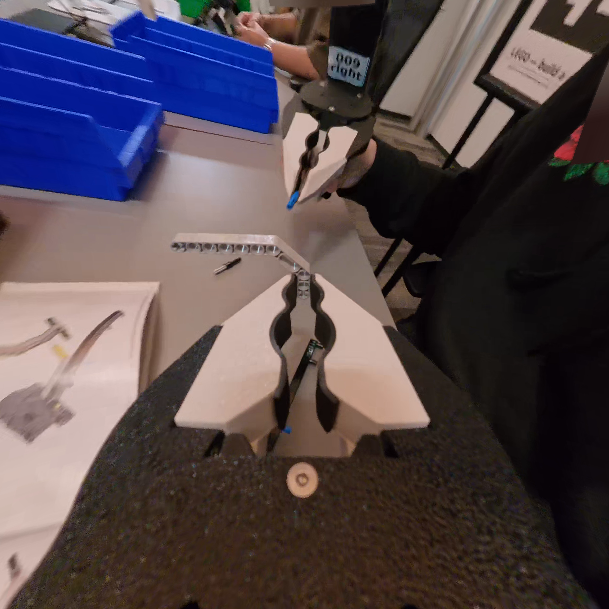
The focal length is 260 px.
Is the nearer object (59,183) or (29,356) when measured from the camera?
(29,356)

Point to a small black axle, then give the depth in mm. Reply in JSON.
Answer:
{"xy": [227, 265], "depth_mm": 308}

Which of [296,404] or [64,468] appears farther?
[296,404]

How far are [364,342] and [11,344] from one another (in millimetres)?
245

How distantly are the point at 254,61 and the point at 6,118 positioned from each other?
564 millimetres

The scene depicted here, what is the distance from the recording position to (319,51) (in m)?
0.753

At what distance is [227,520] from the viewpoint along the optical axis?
0.146 ft

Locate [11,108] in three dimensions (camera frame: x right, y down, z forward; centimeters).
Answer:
(-27.0, -18.1, 23.6)

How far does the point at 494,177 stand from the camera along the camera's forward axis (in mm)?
301

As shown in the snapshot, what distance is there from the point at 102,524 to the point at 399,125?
4.401 m

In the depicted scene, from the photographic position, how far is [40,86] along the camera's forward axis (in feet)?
1.220

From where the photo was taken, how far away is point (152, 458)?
0.186 feet

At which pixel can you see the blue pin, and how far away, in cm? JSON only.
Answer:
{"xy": [292, 201], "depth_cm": 21.0}

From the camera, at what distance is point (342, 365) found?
0.262 ft

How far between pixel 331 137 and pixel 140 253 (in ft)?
0.793

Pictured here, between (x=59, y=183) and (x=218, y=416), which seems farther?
(x=59, y=183)

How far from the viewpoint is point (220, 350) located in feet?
0.281

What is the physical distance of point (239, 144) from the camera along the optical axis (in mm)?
502

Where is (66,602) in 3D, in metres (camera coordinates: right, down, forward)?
(-0.034, 0.043, 0.037)
